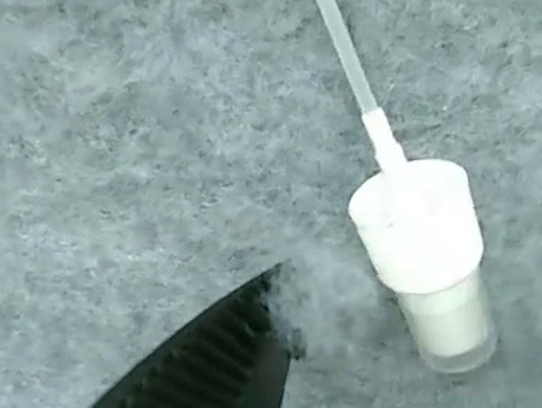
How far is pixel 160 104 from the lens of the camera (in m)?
0.14

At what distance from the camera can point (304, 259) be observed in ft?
0.50

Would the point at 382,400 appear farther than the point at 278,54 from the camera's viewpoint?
Yes

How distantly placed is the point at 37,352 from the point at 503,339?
4.71 inches

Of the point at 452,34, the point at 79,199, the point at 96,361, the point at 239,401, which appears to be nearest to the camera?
the point at 239,401

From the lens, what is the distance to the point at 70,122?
0.14 m

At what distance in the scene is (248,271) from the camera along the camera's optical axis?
15.5 cm

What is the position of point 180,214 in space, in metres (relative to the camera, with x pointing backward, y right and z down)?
(-0.149, -0.021, 0.002)

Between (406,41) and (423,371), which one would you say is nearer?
(406,41)

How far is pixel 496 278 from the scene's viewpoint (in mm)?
148

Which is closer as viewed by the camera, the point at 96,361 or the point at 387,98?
the point at 387,98

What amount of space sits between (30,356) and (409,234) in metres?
0.11

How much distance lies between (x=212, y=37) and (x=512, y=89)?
6.2cm

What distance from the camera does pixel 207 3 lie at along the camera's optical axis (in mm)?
126

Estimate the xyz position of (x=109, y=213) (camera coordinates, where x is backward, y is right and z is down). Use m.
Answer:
(-0.151, -0.037, 0.002)

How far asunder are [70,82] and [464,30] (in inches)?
3.22

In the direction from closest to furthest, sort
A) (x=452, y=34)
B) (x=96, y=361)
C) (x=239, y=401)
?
(x=239, y=401)
(x=452, y=34)
(x=96, y=361)

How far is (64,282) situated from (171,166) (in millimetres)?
44

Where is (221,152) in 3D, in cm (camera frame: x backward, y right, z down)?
(-14.1, -1.1, -1.1)

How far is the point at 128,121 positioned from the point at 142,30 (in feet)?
0.07

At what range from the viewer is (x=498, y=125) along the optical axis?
0.13 meters

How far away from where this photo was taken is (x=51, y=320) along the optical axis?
169mm

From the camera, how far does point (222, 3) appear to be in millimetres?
125
